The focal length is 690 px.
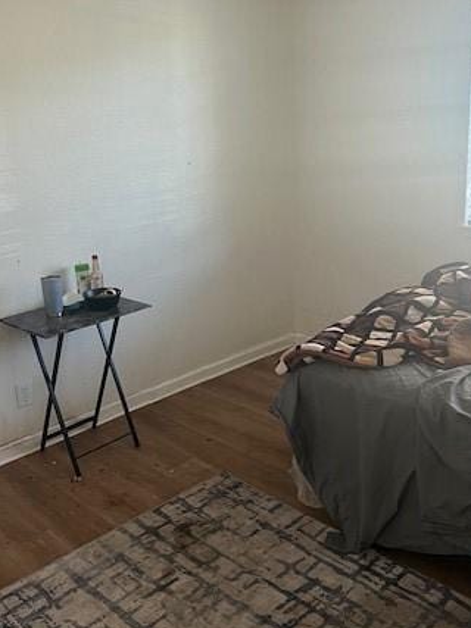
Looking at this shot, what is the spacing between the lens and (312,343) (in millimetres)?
2633

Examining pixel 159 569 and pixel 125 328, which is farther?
pixel 125 328

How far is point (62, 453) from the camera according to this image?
316 centimetres

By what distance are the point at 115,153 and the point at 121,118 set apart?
0.17 meters

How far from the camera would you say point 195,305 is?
3.79m

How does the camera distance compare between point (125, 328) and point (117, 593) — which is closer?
point (117, 593)

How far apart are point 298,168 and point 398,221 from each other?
735 millimetres

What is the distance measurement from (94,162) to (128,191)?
0.24 meters

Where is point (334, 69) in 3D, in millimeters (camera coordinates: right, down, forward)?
(558, -1373, 3808)

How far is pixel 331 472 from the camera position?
8.25ft

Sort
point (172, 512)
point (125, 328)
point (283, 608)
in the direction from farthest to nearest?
point (125, 328), point (172, 512), point (283, 608)

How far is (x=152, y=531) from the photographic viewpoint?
259 centimetres

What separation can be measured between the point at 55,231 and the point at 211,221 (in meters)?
0.98

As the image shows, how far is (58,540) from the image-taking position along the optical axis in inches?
101

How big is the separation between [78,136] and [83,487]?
1.54 m

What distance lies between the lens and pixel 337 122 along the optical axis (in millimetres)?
3876

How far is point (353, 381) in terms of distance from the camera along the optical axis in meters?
2.45

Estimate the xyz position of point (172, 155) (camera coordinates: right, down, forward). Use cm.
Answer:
(-32, -81, 346)

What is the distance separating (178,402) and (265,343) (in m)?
0.81

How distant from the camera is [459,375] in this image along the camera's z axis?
2405 millimetres

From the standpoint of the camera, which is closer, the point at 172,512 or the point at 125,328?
the point at 172,512

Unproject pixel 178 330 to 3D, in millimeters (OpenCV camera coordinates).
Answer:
(-309, 86, 3742)

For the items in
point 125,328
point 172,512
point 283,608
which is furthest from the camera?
point 125,328
